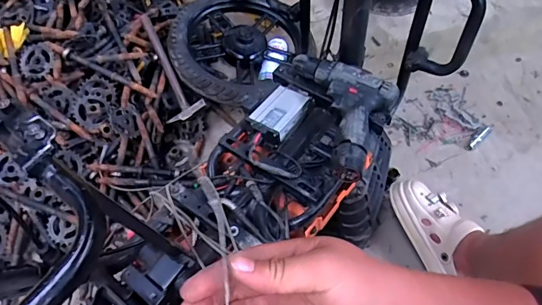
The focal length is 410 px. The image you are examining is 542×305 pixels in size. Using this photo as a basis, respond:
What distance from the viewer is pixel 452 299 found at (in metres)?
0.264

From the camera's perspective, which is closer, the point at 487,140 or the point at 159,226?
the point at 159,226

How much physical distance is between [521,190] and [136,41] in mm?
1068

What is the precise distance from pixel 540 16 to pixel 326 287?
1.495 metres

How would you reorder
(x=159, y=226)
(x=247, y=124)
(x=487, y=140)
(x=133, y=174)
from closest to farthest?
(x=159, y=226), (x=247, y=124), (x=133, y=174), (x=487, y=140)

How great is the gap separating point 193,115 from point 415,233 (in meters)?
0.608

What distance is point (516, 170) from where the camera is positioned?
41.17 inches

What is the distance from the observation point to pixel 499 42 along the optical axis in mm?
1273

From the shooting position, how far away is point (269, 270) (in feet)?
0.853

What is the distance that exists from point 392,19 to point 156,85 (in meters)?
0.780

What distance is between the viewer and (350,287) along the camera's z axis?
0.252 metres

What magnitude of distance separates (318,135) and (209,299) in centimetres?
45.2

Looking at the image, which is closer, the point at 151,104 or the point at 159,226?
the point at 159,226

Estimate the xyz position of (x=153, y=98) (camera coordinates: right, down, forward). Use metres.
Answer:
(-0.296, -0.137, 1.033)

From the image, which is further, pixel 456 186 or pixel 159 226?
pixel 456 186

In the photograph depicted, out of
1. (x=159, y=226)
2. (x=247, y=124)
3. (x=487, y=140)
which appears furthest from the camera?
(x=487, y=140)

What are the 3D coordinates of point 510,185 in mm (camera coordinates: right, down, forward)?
(597, 81, 1024)

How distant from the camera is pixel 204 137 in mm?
1092

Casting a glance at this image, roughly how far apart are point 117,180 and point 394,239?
2.141 ft

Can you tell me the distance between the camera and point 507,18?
4.391 feet

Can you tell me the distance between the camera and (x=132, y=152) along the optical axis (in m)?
1.051

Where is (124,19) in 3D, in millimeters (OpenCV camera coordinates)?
(-423, -384, 1185)

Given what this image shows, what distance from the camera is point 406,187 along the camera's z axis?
87.7 cm
